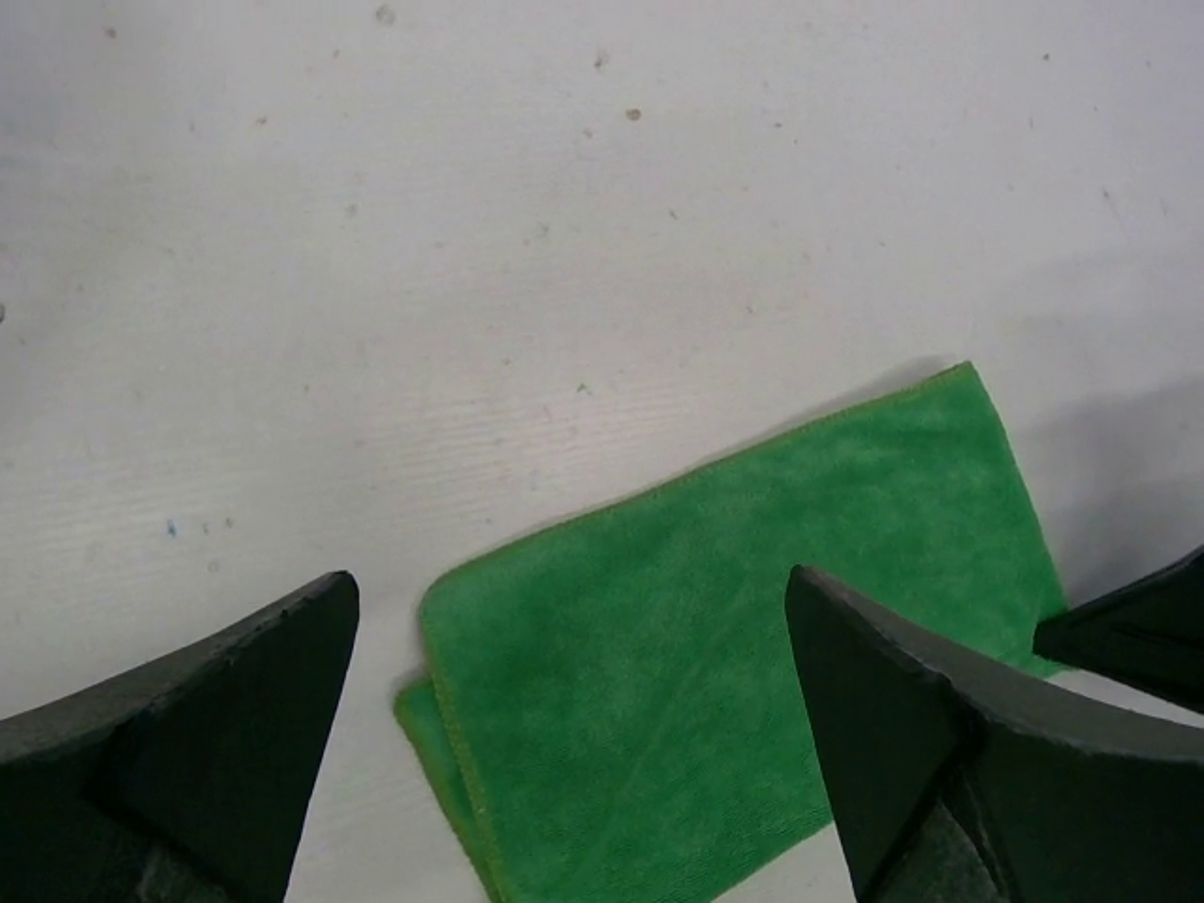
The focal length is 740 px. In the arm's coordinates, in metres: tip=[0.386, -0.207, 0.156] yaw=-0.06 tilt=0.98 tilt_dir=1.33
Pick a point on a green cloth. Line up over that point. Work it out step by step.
Green cloth: at (608, 728)
Where the gripper would land: (495, 561)
Gap right in the picture ≈ 0.044 m
Gap up in the picture ≈ -0.064 m
Picture right, in the arm's axes = (cos(yaw), sin(yaw)) = (cos(-0.06), sin(-0.06)) = (0.998, -0.060)
Picture up, in the arm's axes = (-sin(yaw), cos(yaw)) = (0.060, 0.998)
Move = gap right * picture right + gap up * picture up = 0.044 * (0.998, -0.060) + (-0.064) * (0.060, 0.998) = (0.040, -0.067) m
Goal = tip + move = (0.386, -0.207) + (0.040, -0.067) = (0.426, -0.274) m
Length of the move = sqrt(0.040^2 + (-0.067)^2) = 0.078 m
Lined up before moving (within 0.02 m)? 0.078 >= 0.02, so no
